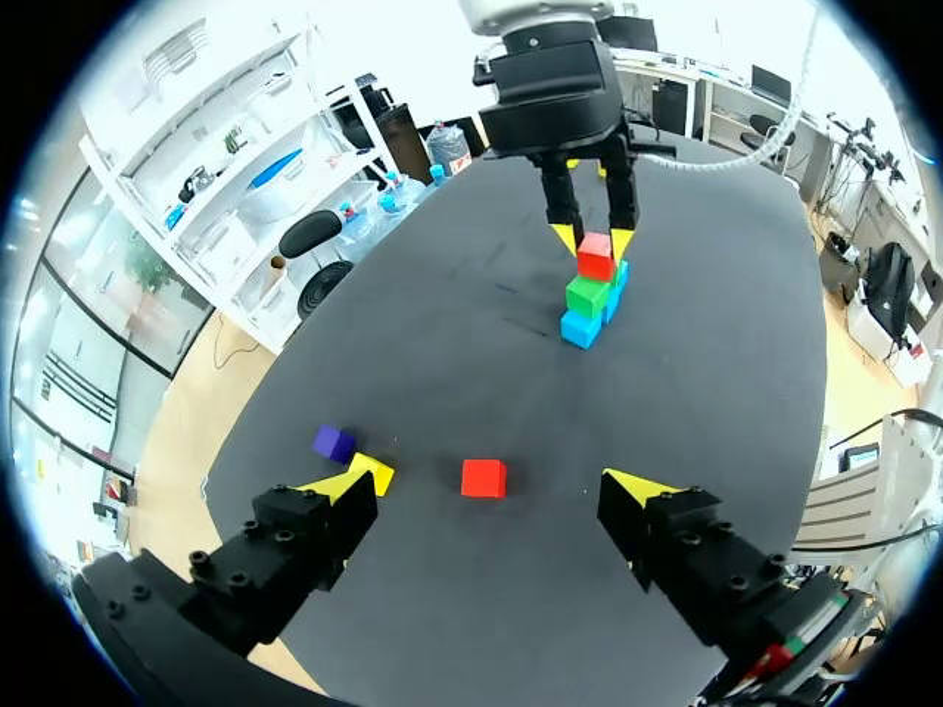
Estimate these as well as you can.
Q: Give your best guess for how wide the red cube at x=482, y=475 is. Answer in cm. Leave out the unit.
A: 3.4
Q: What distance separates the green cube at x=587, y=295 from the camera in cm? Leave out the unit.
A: 25.5
